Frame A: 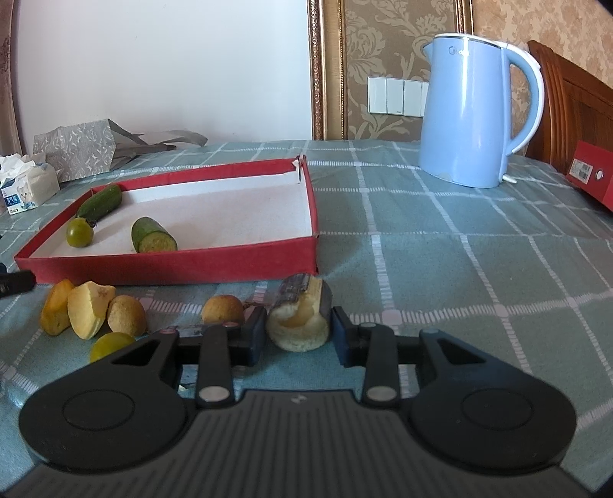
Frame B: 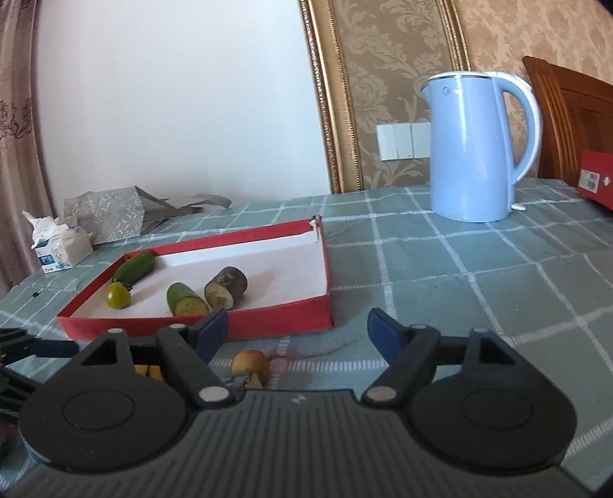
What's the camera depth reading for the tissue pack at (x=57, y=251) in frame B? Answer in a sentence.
The depth is 47.3 cm.

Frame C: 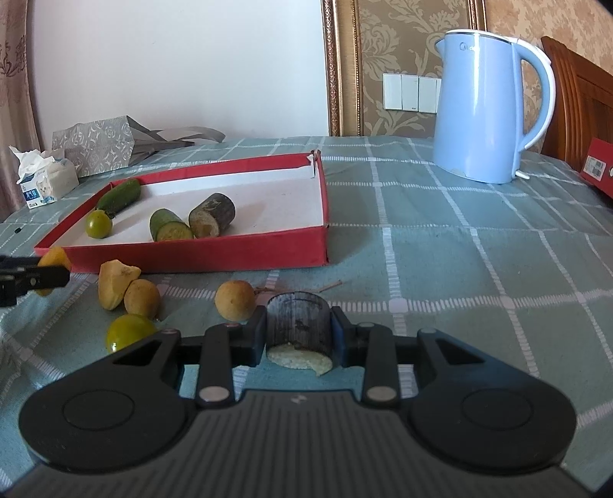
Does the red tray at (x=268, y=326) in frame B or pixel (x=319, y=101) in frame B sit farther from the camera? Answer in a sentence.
Pixel (x=319, y=101) in frame B is further away.

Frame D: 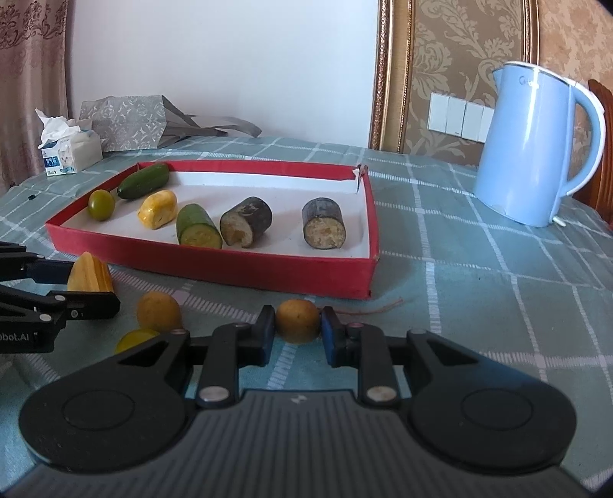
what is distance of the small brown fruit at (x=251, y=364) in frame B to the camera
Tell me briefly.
18.2 cm.

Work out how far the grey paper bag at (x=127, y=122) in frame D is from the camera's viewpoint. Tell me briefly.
Approximately 51.3 cm.

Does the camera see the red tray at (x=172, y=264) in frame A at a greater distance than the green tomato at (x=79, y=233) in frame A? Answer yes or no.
No.

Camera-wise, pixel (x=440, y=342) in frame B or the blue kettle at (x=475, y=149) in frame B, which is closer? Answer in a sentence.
That's pixel (x=440, y=342) in frame B.

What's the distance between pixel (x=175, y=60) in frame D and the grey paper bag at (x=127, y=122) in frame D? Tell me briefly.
36.6 cm

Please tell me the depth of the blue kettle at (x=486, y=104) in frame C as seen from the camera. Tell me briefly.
Roughly 30.9 cm from the viewpoint.

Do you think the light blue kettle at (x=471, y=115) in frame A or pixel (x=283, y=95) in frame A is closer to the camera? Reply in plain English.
Should be the light blue kettle at (x=471, y=115) in frame A.

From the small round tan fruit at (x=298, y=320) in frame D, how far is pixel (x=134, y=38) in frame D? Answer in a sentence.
It comes to 109.1 cm.

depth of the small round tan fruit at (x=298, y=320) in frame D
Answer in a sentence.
The small round tan fruit at (x=298, y=320) in frame D sits about 12.9 cm away.

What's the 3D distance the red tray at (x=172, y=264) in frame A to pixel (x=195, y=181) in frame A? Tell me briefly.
Approximately 19.2 cm.

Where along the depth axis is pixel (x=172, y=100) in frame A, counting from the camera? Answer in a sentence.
I'd say 70.6 cm.

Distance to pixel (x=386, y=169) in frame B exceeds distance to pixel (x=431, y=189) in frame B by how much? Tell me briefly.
22.6 cm more distance.

